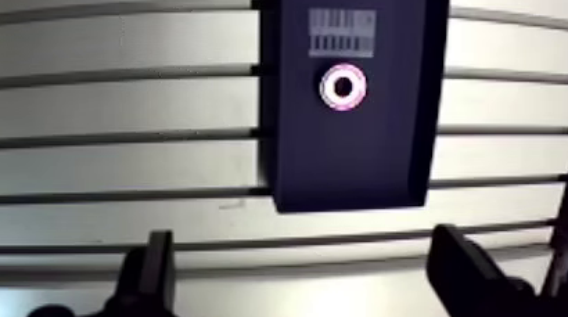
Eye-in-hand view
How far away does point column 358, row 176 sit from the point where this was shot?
434 millimeters
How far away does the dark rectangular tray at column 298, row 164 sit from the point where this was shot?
420 millimeters
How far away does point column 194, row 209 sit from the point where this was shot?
428 millimeters
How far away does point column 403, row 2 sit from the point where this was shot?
385 millimeters
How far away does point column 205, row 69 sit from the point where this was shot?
392 millimeters
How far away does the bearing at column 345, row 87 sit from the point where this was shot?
400 millimeters
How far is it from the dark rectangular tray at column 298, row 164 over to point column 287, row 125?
34 millimeters
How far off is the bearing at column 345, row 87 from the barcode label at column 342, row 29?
44 millimeters
